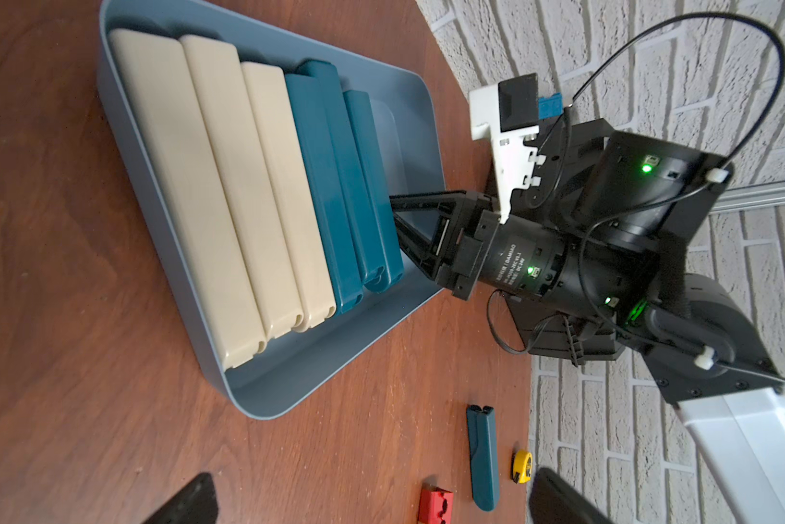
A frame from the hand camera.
Query: How far in the gripper's pointing direction does the box at (303, 379) lie beyond the fingertips?
Result: 9.2cm.
Query: Find the left/right offset of the box at (303, 379) relative to the tips of the gripper.
Result: 4.6cm to the left.
